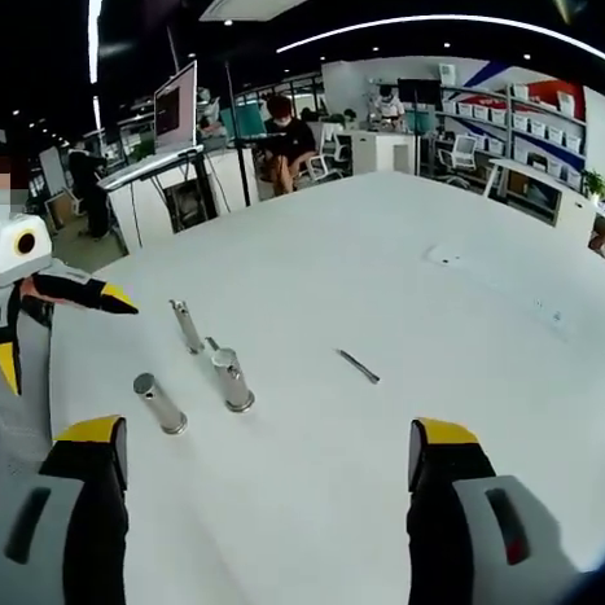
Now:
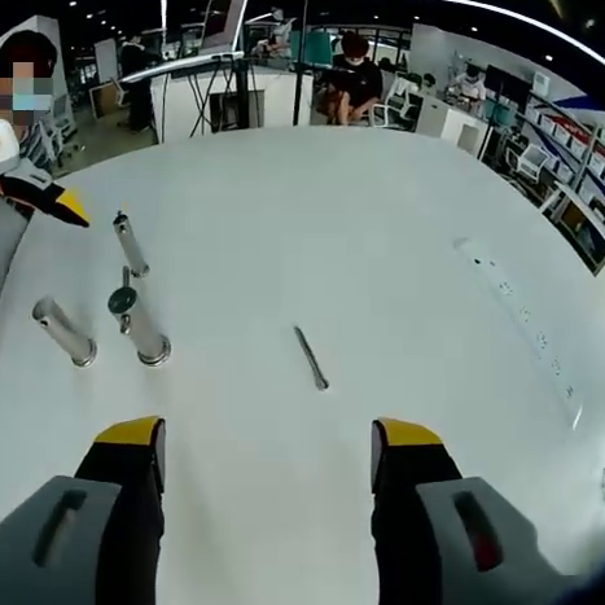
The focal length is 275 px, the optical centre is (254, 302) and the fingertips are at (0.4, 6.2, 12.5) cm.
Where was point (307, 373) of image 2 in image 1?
[361, 377]
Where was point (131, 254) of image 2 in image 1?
[189, 333]
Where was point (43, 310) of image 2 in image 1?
[145, 384]
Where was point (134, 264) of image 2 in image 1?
[193, 342]
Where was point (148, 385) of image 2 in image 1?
[245, 428]
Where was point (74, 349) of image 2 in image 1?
[169, 418]
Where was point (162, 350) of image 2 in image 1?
[248, 398]
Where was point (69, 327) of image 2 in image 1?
[165, 397]
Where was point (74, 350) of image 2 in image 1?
[169, 419]
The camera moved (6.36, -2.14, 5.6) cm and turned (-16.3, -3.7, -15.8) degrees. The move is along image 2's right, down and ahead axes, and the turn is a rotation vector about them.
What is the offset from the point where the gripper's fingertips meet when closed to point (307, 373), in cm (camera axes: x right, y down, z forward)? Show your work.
In image 1: (361, 377)
Lens distortion: too large to triangulate
Depth by eye ≈ 18.6 cm
Right of the camera ≈ 3.7 cm
Down from the camera ≈ 5.0 cm
Offset = (right, down, depth) - fingertips = (3.7, 5.0, 18.6) - (0.4, 6.2, 12.5) = (3.3, -1.2, 6.1) cm
Would closing now pinch that exact spot? no
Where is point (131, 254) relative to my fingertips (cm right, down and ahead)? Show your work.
In image 1: (189, 333)
Lens distortion: too large to triangulate
Depth by eye ≈ 22.1 cm
Right of the camera ≈ -10.8 cm
Down from the camera ≈ -4.2 cm
Offset = (right, down, depth) - fingertips = (-10.8, -4.2, 22.1) - (0.4, 6.2, 12.5) = (-11.2, -10.4, 9.6) cm
Would closing now pinch that exact spot? no
